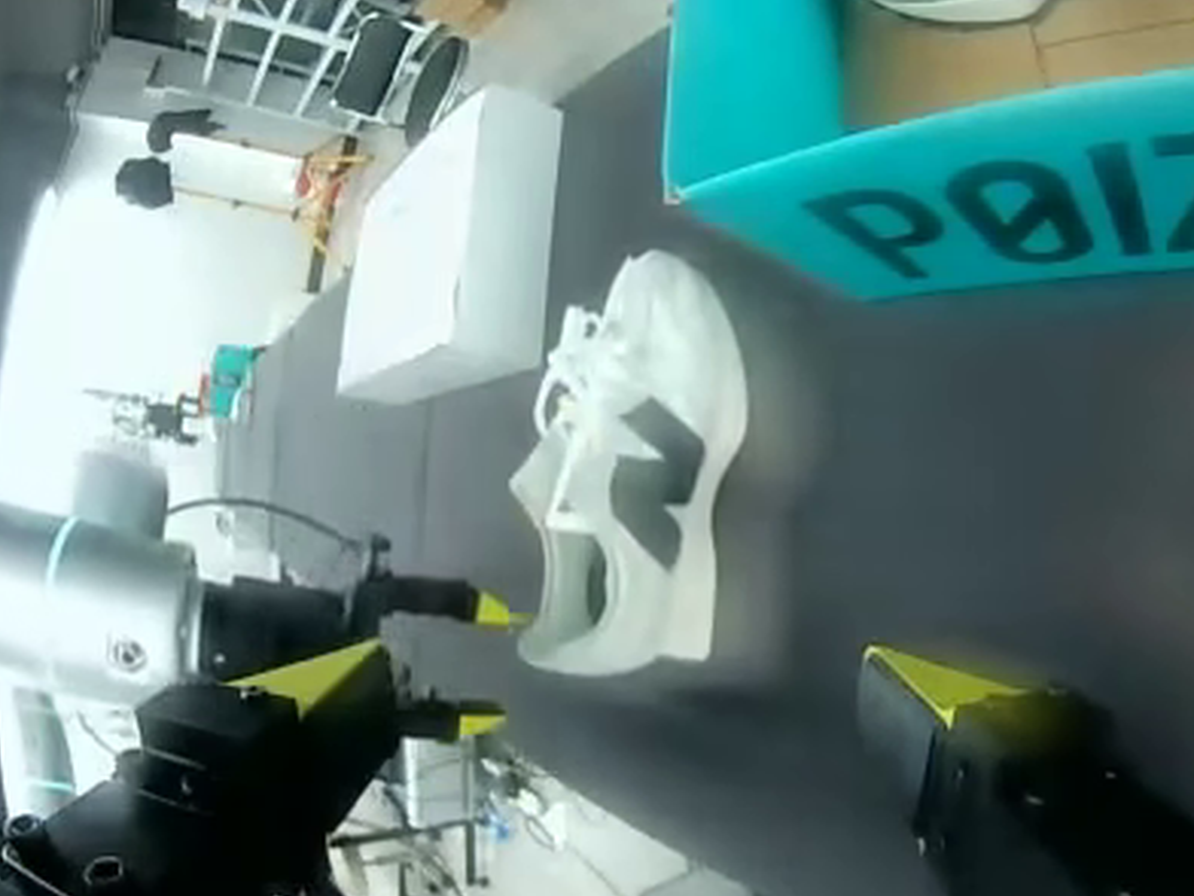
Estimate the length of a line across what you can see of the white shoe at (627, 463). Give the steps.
Physical size ≈ 27.7 cm
Endpoints: (594, 673), (661, 255)
Size in pixels = √((661 − 594)² + (673 − 255)²) = 423 px
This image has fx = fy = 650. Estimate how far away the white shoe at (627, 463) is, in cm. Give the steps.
Depth = focal length × physical size / size in pixels = 650 × 27.7 / 423 = 42.6 cm
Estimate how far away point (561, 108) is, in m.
0.65
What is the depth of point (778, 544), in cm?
38.8
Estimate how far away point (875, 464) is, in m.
0.34
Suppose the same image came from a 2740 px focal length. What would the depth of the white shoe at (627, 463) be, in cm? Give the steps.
Depth = focal length × physical size / size in pixels = 2740 × 27.7 / 423 = 179.4 cm
